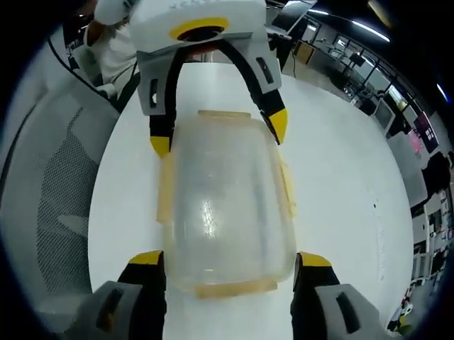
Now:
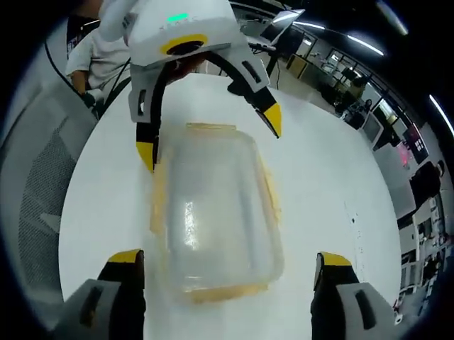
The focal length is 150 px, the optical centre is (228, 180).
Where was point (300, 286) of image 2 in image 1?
hidden
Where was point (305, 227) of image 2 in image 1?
[334, 211]
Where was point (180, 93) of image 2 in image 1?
[204, 83]
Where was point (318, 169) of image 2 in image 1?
[340, 156]
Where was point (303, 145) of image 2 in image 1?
[326, 133]
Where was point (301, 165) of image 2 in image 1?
[326, 152]
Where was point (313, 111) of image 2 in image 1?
[329, 99]
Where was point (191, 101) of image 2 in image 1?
[217, 90]
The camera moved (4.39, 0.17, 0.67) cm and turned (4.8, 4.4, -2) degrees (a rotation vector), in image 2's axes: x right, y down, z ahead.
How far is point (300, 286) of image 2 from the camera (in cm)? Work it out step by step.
Same point in image 1: hidden, so can't triangulate
Depth ≈ 17.0 cm
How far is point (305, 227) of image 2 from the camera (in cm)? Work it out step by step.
Same point in image 1: (334, 211)
Lens distortion: too large to triangulate
Depth ≈ 22.4 cm
